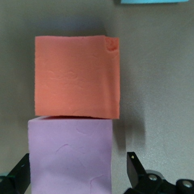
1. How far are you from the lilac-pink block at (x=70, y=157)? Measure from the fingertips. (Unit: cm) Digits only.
5.3
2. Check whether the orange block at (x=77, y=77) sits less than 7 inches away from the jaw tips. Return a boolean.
true
